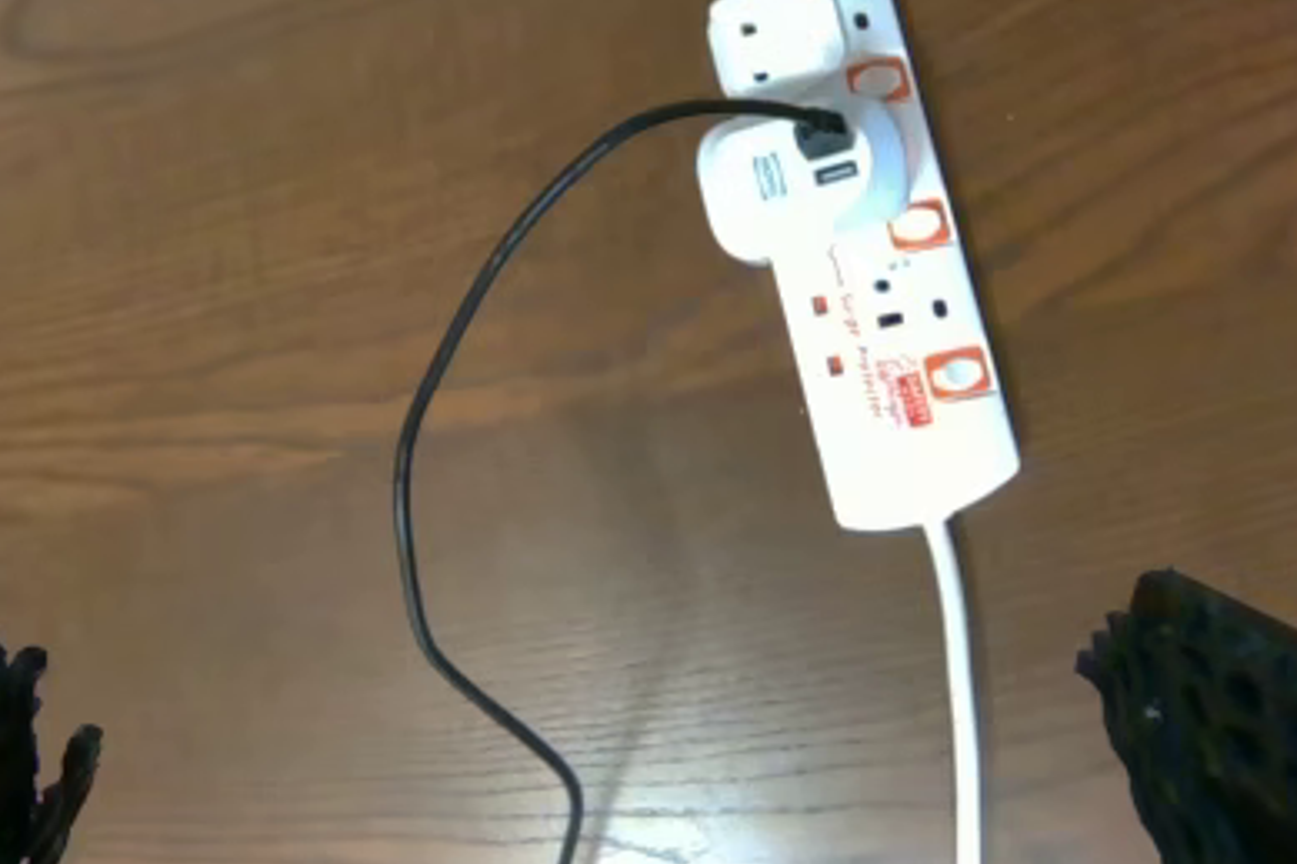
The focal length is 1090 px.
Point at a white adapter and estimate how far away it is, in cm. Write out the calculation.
Position in the image: (831, 208)
Edges: (821, 457), (1004, 405)
Size in pixels = sqrt((1004 - 821)**2 + (457 - 405)**2) = 190 px
Actual size ~ 6.6 cm
Distance = focal length * actual size / size in pixels = 1090 * 6.6 / 190 = 37.9 cm
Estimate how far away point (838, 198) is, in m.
0.364
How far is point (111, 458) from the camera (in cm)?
51.4
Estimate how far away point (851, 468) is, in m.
0.386
